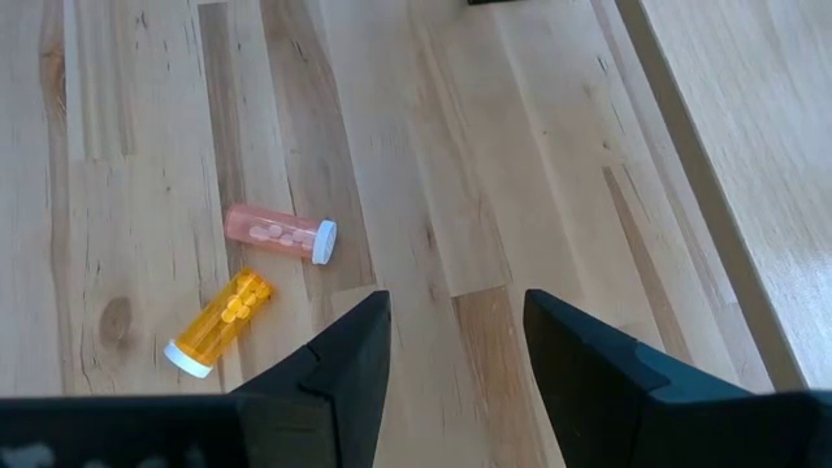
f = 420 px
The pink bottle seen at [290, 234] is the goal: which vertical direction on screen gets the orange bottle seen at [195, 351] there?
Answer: Up
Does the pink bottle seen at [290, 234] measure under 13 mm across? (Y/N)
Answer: N
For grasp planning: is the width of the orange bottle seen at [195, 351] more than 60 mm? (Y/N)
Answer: N
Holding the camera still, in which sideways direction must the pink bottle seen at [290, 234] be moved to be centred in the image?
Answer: Right
